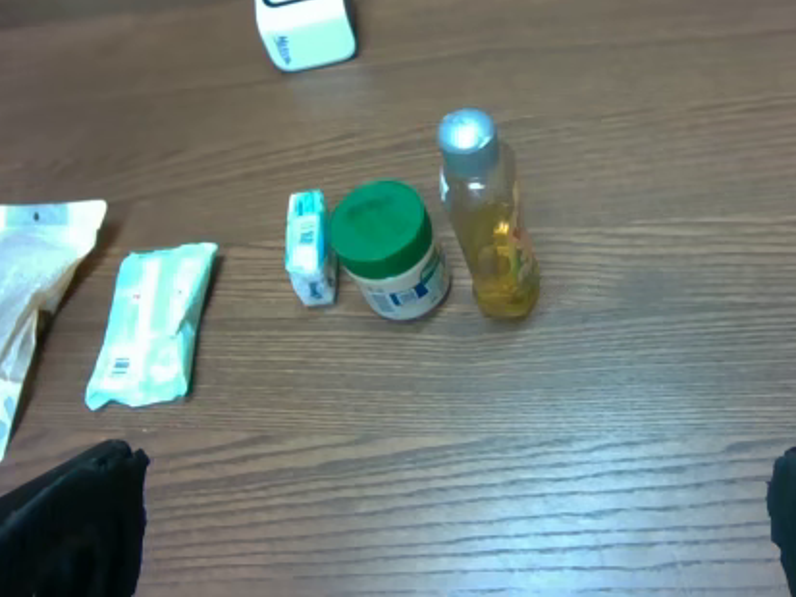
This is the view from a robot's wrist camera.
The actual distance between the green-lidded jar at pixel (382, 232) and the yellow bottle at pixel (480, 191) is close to 8.8 cm.
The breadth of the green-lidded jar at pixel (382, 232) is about 6.2 cm.
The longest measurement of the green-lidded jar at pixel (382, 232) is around 9.9 cm.
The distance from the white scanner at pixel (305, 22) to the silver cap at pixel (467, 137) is 36.5 cm.
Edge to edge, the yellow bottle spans 4.0 cm.
